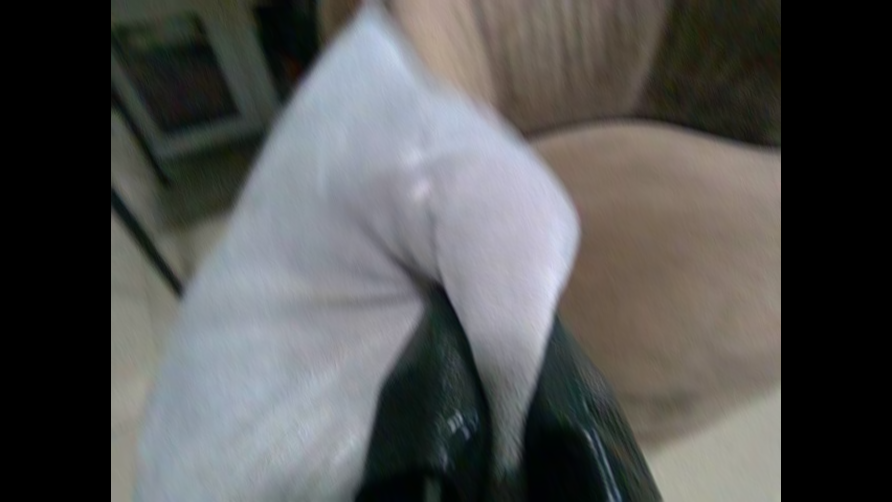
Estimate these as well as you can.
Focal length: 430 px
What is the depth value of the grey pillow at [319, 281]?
12.1 centimeters

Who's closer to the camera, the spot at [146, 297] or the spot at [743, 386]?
the spot at [743, 386]

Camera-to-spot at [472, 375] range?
6.2 centimeters

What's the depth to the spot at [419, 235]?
9.3 centimeters

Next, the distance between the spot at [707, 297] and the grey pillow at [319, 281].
48.0 centimeters

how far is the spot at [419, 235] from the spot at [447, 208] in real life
1.2 centimeters

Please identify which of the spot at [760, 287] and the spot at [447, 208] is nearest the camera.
the spot at [447, 208]

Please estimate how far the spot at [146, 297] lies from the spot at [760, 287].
118.9 centimeters

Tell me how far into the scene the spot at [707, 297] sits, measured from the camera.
47.2 centimeters

